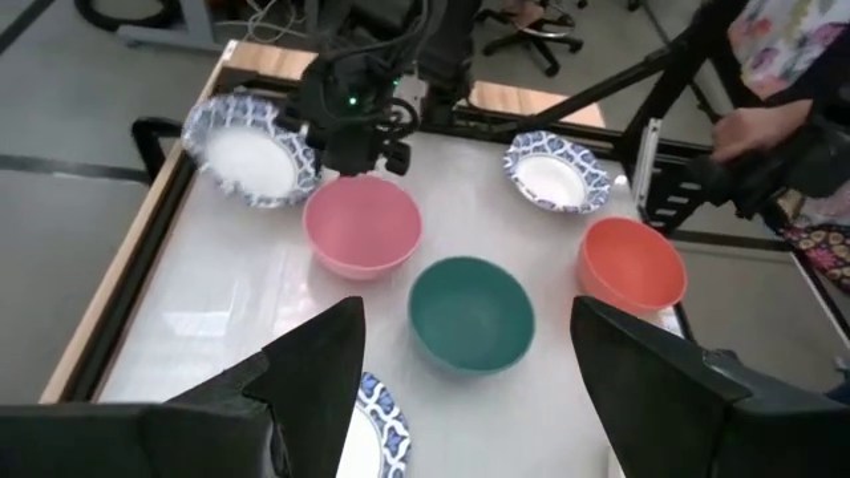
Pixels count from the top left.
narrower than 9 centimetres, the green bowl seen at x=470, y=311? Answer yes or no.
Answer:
no
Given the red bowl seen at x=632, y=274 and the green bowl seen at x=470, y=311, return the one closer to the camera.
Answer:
the green bowl
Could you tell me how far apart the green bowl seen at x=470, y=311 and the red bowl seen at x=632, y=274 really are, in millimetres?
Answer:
279 millimetres
